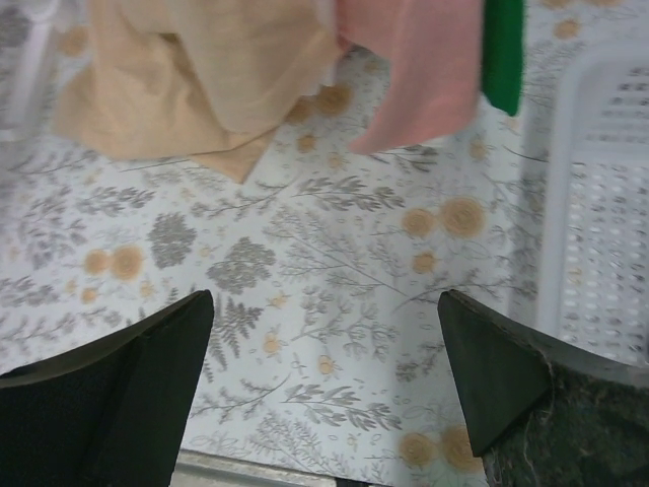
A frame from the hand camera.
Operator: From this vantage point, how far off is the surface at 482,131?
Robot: 15.0 inches
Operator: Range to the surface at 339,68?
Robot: 16.7 inches
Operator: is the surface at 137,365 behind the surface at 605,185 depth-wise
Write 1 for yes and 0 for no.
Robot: 0
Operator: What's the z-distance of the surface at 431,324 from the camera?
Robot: 14.2 inches
